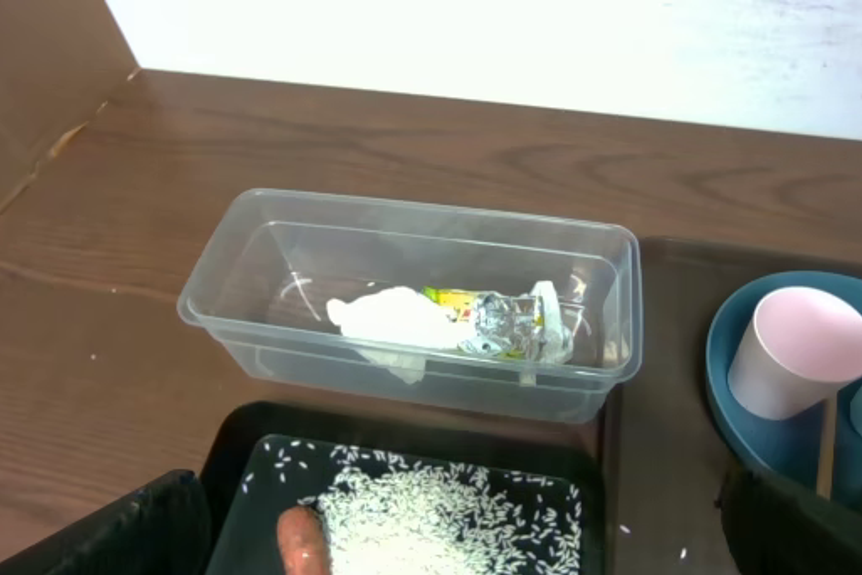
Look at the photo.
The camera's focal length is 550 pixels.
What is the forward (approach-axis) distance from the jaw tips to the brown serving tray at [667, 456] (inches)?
9.5 inches
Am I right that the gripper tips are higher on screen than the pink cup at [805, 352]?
no
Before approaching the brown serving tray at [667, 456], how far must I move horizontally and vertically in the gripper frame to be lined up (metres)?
0.153 metres right, 0.207 metres down
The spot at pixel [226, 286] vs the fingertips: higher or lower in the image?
higher
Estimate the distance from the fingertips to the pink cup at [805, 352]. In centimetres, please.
35.4 centimetres
